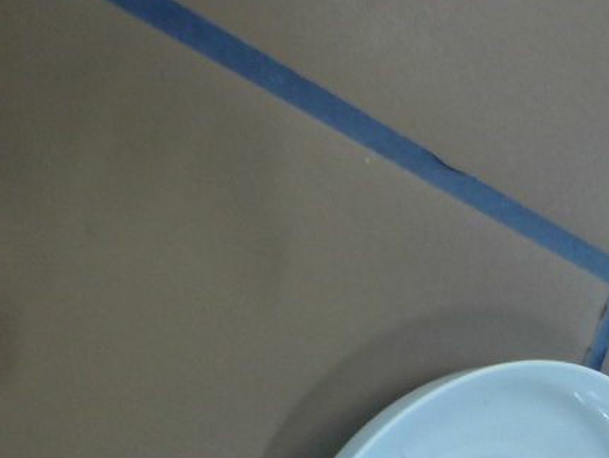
<question>how far away is point (103,55) from the camera in this shot
Measure in inches. Format: JSON</question>
<answer>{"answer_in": 7.1}</answer>
<question>So how far away from us is point (503,26) in this picture? Measure in inches. Format: JSON</question>
<answer>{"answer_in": 9.3}</answer>
<question>How far into the scene is point (437,291), counting from the camera? Measure in inches. Format: JSON</question>
<answer>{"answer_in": 9.3}</answer>
<question>How much distance separates the camera from point (228,390)? Measure in inches. Format: JSON</question>
<answer>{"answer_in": 8.2}</answer>
<question>Has point (417,161) got more than 20 inches of space between it and the camera? Format: JSON</question>
<answer>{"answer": false}</answer>
